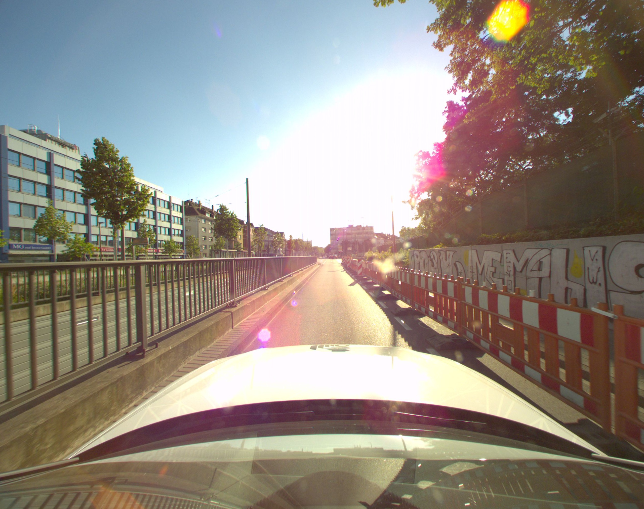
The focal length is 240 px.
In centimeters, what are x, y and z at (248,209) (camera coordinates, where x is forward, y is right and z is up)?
(2589, -841, 459)

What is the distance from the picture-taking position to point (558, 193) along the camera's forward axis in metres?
6.93

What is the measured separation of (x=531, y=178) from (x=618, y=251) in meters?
4.77

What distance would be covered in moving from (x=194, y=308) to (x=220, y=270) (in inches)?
37.8

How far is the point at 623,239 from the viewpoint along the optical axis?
3.96 metres

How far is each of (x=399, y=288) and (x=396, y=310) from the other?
140 centimetres

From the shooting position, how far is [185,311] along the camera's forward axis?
11.1ft

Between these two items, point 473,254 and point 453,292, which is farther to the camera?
point 473,254

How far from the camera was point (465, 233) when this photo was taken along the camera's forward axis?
39.2ft

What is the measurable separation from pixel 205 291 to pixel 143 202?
9244 mm

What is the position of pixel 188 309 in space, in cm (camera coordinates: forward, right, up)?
(347, -199, -80)

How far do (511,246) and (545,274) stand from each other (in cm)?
119

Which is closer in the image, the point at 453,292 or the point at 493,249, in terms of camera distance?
the point at 453,292

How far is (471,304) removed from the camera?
3.69m

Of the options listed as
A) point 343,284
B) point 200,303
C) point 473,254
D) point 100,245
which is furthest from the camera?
point 100,245

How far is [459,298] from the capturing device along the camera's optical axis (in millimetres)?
4070

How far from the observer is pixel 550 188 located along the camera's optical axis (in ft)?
23.6

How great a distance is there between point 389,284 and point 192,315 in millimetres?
6733

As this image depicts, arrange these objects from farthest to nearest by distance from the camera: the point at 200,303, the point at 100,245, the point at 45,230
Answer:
the point at 100,245
the point at 45,230
the point at 200,303

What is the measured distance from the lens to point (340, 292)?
978 centimetres

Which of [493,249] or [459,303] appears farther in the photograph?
[493,249]

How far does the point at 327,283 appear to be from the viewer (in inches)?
501

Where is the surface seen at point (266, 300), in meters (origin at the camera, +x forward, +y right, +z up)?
(6.85, -1.72, -1.32)
